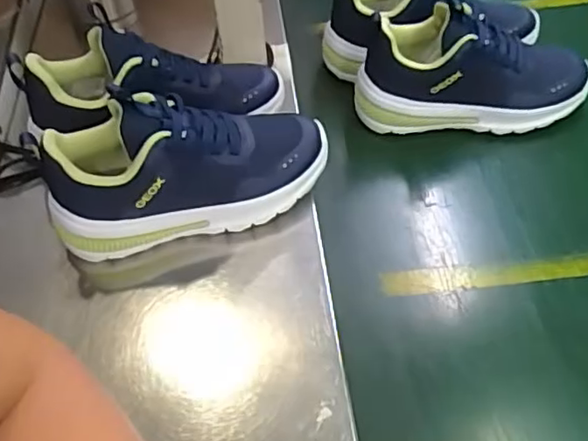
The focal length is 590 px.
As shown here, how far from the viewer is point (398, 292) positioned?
0.455 m

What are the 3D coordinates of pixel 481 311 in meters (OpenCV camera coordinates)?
(0.139, 0.068, 0.440)

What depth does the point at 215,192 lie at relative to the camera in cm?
42.5

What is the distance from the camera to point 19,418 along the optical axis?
303 millimetres

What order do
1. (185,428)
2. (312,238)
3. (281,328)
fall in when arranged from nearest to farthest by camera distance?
(185,428)
(281,328)
(312,238)

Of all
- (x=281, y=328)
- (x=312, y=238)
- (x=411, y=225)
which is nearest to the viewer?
(x=281, y=328)

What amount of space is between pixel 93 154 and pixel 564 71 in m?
0.410

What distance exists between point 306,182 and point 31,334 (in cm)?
21.8

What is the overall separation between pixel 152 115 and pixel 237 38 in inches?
6.82

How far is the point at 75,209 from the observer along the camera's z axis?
0.409 m

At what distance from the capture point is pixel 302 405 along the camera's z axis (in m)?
0.366

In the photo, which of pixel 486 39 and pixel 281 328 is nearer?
pixel 281 328

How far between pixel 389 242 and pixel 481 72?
0.556ft

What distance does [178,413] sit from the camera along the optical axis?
0.369m

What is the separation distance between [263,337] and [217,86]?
0.213m

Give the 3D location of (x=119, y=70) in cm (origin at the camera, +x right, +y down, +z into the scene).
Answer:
(-12.9, -11.1, 43.3)

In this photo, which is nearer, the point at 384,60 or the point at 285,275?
the point at 285,275

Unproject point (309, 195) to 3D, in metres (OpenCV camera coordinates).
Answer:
(0.012, -0.019, 0.460)

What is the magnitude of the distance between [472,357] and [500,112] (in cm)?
23.2

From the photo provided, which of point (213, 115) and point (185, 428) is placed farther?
point (213, 115)

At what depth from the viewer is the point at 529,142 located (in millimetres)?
541

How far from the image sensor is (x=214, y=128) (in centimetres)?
42.8

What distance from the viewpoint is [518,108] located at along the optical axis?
1.735 feet
